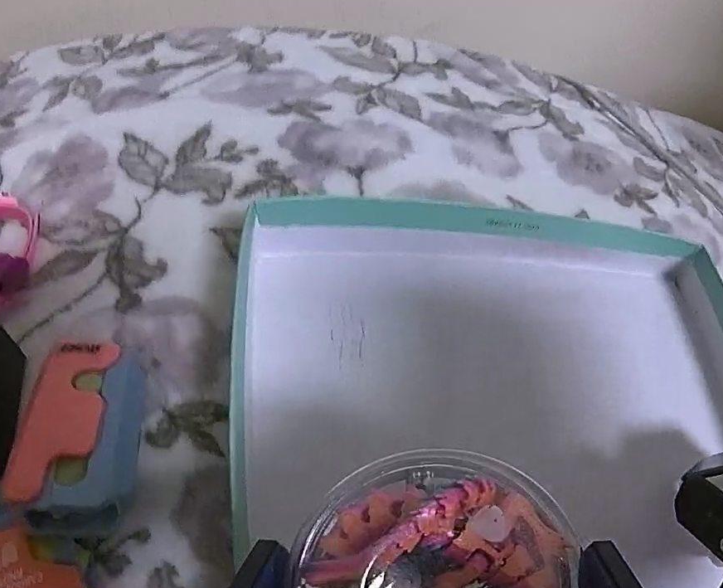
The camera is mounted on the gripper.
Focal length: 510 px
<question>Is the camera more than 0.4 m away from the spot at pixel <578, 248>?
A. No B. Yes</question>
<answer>A. No</answer>
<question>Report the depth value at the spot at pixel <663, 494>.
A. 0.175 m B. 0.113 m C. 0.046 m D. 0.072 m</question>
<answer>A. 0.175 m</answer>
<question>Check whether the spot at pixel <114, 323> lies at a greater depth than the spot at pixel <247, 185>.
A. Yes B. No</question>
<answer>B. No</answer>
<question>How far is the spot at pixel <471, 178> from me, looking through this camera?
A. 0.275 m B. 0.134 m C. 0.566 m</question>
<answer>A. 0.275 m</answer>
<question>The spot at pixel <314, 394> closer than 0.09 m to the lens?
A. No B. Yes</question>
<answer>A. No</answer>
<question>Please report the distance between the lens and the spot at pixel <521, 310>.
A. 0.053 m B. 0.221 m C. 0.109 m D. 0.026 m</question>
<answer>B. 0.221 m</answer>
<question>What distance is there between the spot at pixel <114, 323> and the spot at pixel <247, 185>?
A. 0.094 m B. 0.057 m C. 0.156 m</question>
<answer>A. 0.094 m</answer>
